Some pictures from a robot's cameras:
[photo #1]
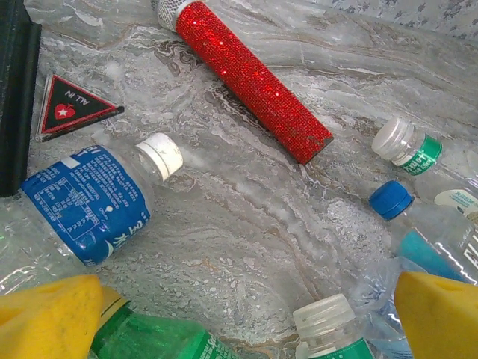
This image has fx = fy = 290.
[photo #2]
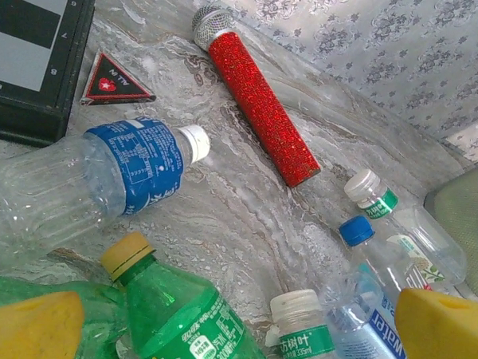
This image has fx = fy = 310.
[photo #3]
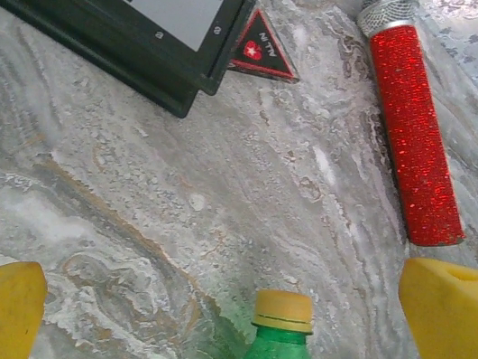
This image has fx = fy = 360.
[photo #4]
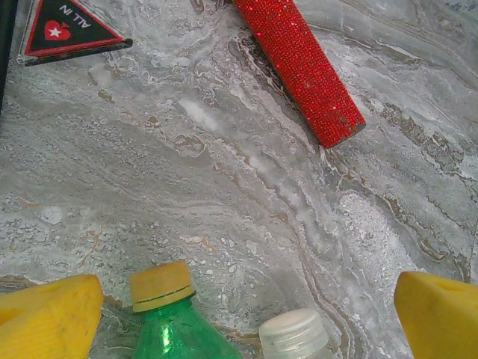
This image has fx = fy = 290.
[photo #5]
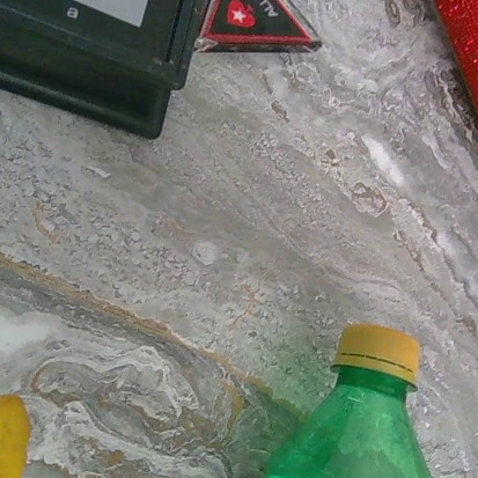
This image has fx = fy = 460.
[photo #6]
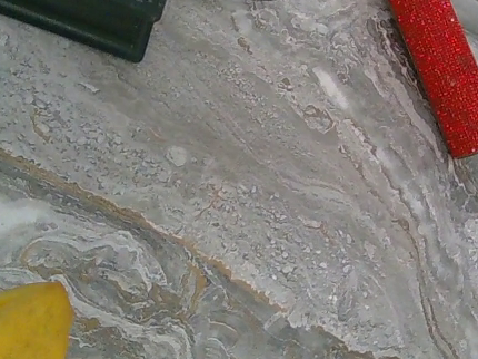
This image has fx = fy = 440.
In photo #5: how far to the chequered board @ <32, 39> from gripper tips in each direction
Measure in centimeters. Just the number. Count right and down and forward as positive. (-7.1, -7.0, 9.0)
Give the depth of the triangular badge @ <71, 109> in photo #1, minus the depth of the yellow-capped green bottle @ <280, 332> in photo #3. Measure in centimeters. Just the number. 6.1
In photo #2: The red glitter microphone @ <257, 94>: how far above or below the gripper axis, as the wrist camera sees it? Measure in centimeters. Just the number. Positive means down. -1.9
